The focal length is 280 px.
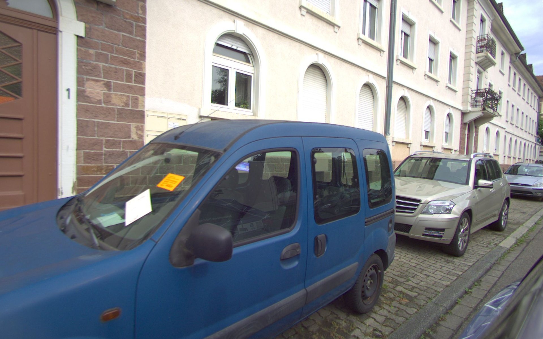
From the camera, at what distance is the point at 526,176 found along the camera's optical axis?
11643 millimetres

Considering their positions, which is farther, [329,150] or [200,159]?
[329,150]

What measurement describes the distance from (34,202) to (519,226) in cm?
885

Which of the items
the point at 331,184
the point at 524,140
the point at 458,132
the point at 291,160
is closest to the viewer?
the point at 291,160

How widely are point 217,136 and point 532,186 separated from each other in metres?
14.3

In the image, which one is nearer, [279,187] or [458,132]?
[279,187]

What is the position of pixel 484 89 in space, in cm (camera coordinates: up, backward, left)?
(449, -1699, -1308)

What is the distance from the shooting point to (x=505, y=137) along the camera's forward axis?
74.3 feet

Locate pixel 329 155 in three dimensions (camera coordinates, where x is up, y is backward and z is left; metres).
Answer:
(0.08, -2.26, -0.49)

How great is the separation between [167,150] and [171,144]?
0.10 metres

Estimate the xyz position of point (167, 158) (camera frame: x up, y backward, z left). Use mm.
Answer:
(52, -1819, 649)

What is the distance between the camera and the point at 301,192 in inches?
166

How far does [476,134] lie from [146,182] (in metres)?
20.8

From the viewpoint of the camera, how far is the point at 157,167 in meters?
1.79

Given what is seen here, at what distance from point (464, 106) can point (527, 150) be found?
24.7 meters

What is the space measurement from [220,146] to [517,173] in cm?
1539

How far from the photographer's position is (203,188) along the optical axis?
3.04 m

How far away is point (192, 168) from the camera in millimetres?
1616

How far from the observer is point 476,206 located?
4.58 metres

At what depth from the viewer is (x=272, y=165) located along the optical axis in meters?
1.80

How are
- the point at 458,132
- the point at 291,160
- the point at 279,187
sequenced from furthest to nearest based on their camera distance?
1. the point at 458,132
2. the point at 279,187
3. the point at 291,160

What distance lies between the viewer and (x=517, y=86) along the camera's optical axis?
84.8ft

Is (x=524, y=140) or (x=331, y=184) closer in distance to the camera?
(x=331, y=184)
